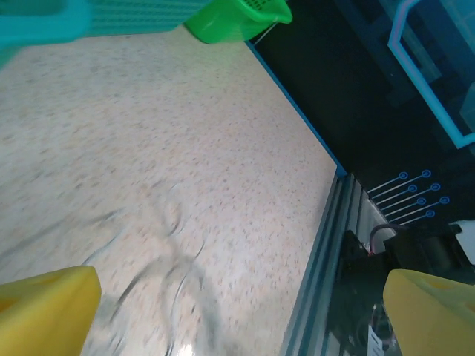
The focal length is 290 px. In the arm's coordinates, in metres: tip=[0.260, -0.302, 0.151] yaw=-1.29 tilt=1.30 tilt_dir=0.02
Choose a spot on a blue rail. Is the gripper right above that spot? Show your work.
Blue rail: at (326, 208)
Where the gripper would land: (84, 347)
Offset right in the picture ≈ 0.320 m
Offset up in the picture ≈ 0.257 m
Picture right, in the arm's axes = (cos(yaw), sin(yaw)) = (cos(-1.29), sin(-1.29)) = (0.277, -0.961)
Picture up, in the arm's axes = (-sin(yaw), cos(yaw)) = (0.961, 0.277)
Move = offset right * picture right + offset up * picture up = 0.320 * (0.277, -0.961) + 0.257 * (0.961, 0.277) = (0.336, -0.236) m
Target = tip + move = (0.260, -0.302) + (0.336, -0.236) = (0.596, -0.538) m
Distance to move = sqrt(0.336^2 + (-0.236)^2) = 0.411 m
Lined up (within 0.02 m)? 0.411 >= 0.02, so no
